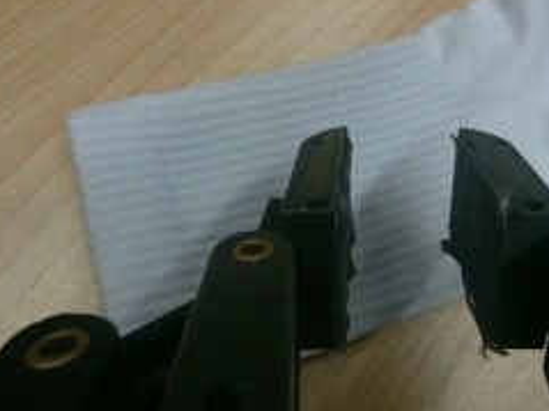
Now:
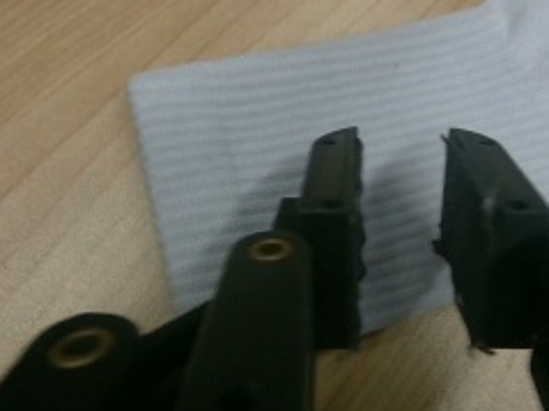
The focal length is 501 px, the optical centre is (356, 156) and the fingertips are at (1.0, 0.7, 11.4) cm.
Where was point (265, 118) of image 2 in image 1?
[204, 149]
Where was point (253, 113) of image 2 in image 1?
[192, 145]
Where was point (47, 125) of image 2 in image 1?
out of view
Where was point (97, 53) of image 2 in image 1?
[39, 89]
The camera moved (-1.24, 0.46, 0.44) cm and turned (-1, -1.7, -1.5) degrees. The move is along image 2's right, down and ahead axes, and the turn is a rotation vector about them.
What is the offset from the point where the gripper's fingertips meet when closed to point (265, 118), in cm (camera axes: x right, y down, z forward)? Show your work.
Match in image 1: (204, 149)
Lens distortion: small
Without the rotation = (204, 149) rotated by (1, 1.7, 1.5) degrees = (220, 137)
Shift in x = 220 − 265 = -45 px
Pixels from centre = 220 − 356 = -136 px
Depth = (focal length × move right − pixels from centre × move ahead) / shift = (501 × (-1.24) − (-136) × 0.44) / (-45) = (-621.24 − (-59.84)) / (-45) = -561.4 / (-45) = 12.5 cm
Right of the camera = (x − centre x) × depth / focal length = (265 − 356) × 12.5 / 501 = -2.3 cm
Down from the camera = (y − centre y) × depth / focal length = (118 − 156) × 12.5 / 501 = -0.9 cm
From the fingertips = (right, down, depth) − fingertips = (-2.3, -0.9, 12.5) − (1.0, 0.7, 11.4) = (-3.3, -1.6, 1.1) cm
Between the fingers? no
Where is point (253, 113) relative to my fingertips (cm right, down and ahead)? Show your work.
Match in image 1: (192, 145)
Lens distortion: small
Without the rotation = (192, 145) rotated by (1, 1.7, 1.5) degrees = (209, 132)
Shift in x = 209 − 253 = -44 px
Pixels from centre = 209 − 356 = -147 px
Depth = (focal length × move right − pixels from centre × move ahead) / shift = (501 × (-1.24) − (-147) × 0.44) / (-44) = (-621.24 − (-64.68)) / (-44) = -556.56 / (-44) = 12.6 cm
Right of the camera = (x − centre x) × depth / focal length = (253 − 356) × 12.6 / 501 = -2.6 cm
Down from the camera = (y − centre y) × depth / focal length = (113 − 156) × 12.6 / 501 = -1.1 cm
From the fingertips = (right, down, depth) − fingertips = (-2.6, -1.1, 12.6) − (1.0, 0.7, 11.4) = (-3.6, -1.8, 1.2) cm
Between the fingers? no
